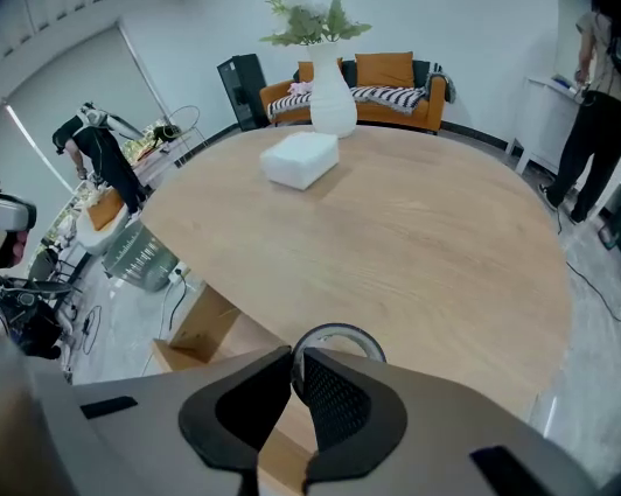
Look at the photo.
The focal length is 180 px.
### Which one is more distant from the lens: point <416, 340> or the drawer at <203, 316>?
The drawer at <203, 316>.

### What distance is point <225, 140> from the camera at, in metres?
0.589 m.

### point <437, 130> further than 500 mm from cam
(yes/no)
Yes.

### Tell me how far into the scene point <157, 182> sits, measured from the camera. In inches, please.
65.1 in.

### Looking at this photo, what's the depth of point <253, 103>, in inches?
74.5 in.

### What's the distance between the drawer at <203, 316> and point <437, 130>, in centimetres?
162.2 cm.

